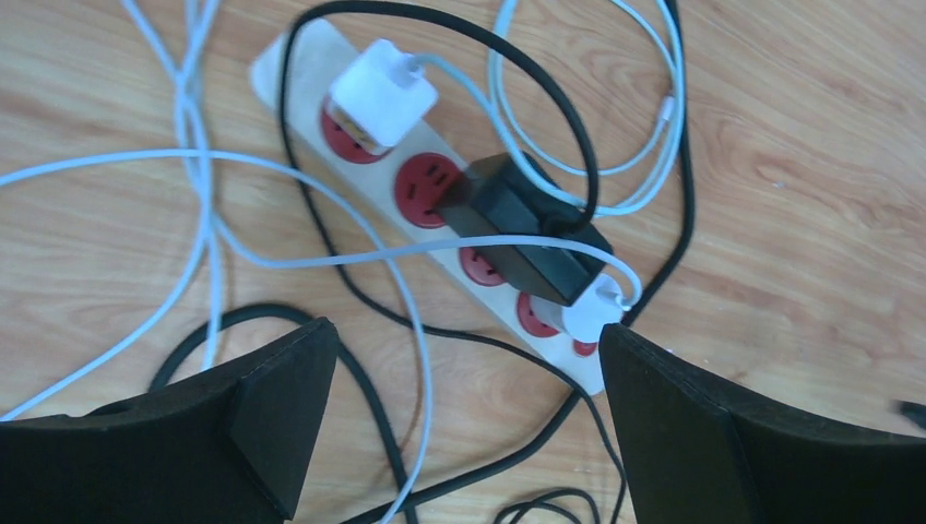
[request] Were the cream-white power strip exchanged with an item placed at the very middle of the picture, in which direction, left or right, would the item be carried?
[reply] Left.
[request] If a finger tracing straight across the picture must touch the cream-white power strip before the black adapter, does it start from the right or left?
[reply] Left.
[request] Suppose the photo is turned upside down. Does the black adapter end up nearer the bottom than the white charger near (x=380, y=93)?
[reply] No.
